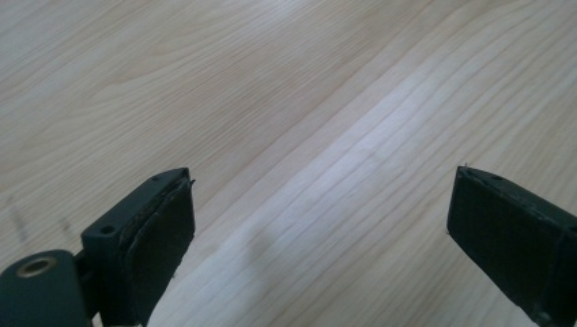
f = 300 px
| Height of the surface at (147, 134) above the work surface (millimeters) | 0 |
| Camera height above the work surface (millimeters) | 142 |
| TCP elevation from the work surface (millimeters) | 33 |
